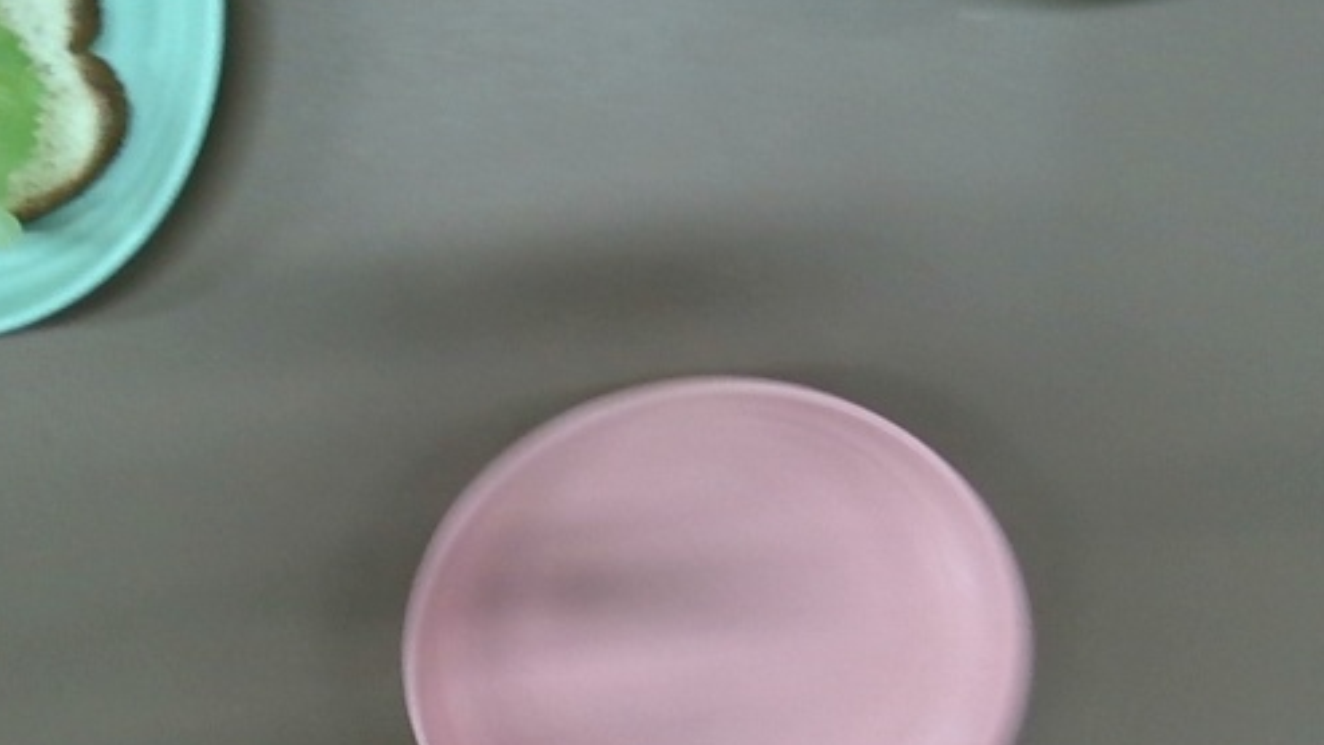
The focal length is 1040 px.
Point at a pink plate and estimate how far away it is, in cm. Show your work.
Position in the image: (719, 625)
Opposite edges: (406, 655), (1027, 655)
Span in pixels = 1027 − 406 = 621 px
Physical span ≈ 20.0 cm
Depth = focal length × physical span ÷ span in pixels = 1040 × 20.0 ÷ 621 = 33.5 cm
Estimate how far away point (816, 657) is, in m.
0.356
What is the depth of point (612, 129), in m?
0.301
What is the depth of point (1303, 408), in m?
0.332
